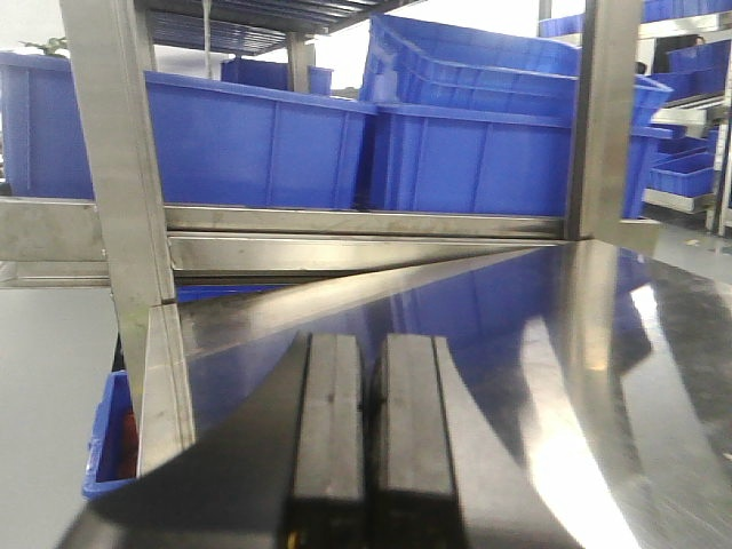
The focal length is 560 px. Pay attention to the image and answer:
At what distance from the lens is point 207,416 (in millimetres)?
400

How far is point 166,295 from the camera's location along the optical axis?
0.61 meters

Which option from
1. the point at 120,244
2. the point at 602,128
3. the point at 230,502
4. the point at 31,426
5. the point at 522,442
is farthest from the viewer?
the point at 31,426

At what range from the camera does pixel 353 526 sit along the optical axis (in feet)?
0.23

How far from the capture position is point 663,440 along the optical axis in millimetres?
358

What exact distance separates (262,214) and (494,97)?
37.0 cm

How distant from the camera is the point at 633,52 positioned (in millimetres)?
753

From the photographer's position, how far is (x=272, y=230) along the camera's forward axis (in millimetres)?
680

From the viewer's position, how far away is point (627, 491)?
31.3cm

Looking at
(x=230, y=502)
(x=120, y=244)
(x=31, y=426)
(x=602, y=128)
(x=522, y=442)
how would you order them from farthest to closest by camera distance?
(x=31, y=426)
(x=602, y=128)
(x=120, y=244)
(x=522, y=442)
(x=230, y=502)

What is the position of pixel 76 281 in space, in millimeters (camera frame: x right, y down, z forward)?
(-305, 36, 623)

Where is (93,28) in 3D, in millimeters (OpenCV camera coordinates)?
(-237, -201, 515)

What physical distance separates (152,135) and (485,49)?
742mm

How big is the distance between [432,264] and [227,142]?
0.31m

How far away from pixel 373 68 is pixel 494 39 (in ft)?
0.83

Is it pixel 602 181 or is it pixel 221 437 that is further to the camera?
pixel 602 181

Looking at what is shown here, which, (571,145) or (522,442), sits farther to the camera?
(571,145)

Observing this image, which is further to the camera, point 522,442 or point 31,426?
point 31,426

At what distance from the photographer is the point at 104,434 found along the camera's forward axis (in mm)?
1000

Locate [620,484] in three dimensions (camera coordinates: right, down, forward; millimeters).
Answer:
(149, 132, 318)

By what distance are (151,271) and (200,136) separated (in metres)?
0.20

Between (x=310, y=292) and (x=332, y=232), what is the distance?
0.337 feet

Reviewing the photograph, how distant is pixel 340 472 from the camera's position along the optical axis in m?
0.07
